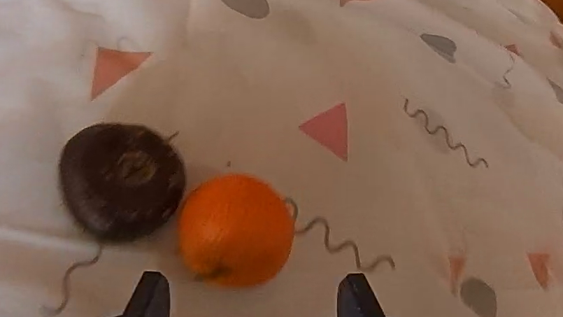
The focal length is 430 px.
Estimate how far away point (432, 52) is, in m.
0.26
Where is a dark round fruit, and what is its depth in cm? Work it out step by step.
Position in the image: (121, 173)
Opposite edges: (122, 124), (122, 241)
Apparent span = 241 - 124 = 117 px
True span ≈ 3.9 cm
Distance = focal length · true span / apparent span = 430 · 3.9 / 117 = 14.3 cm
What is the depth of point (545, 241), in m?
0.23
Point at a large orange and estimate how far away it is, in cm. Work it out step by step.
Position in the image: (233, 224)
Opposite edges: (178, 230), (293, 230)
Apparent span = 293 - 178 = 115 px
True span ≈ 3.8 cm
Distance = focal length · true span / apparent span = 430 · 3.8 / 115 = 14.2 cm
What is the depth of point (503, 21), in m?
0.34
